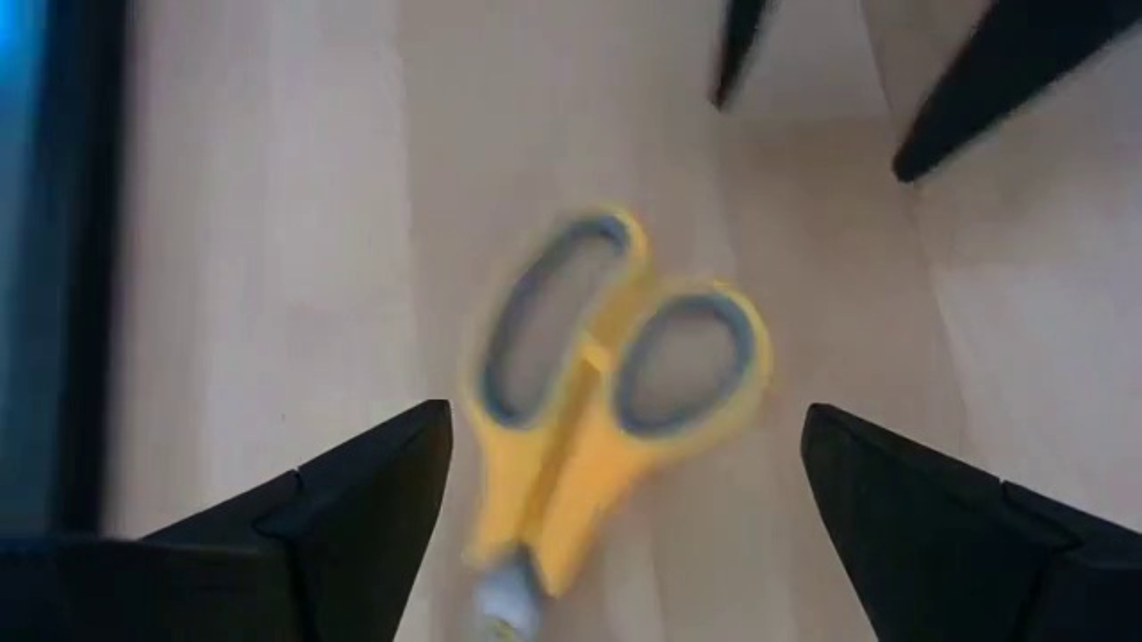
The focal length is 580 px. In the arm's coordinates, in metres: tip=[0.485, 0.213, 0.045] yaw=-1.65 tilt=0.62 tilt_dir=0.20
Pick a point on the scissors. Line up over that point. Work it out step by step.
Scissors: pixel (573, 446)
Going straight down, the gripper lands at: (645, 436)
Error right in the picture ≈ -0.018 m
Error up in the picture ≈ -0.002 m
Picture right, in the arm's axes = (cos(yaw), sin(yaw)) = (cos(-1.65), sin(-1.65)) = (-0.079, -0.997)
Picture up, in the arm's axes = (-sin(yaw), cos(yaw)) = (0.997, -0.079)
Move = error right × picture right + error up × picture up = -0.018 × (-0.079, -0.997) + (-0.002) × (0.997, -0.079) = (-0.001, 0.018) m
Target = tip + move = (0.485, 0.213) + (-0.001, 0.018) = (0.484, 0.231) m
Length of the move = √((-0.001)² + 0.018²) = 0.018 m
Lined up before moving (within 0.02 m)? 0.018 < 0.02, so yes
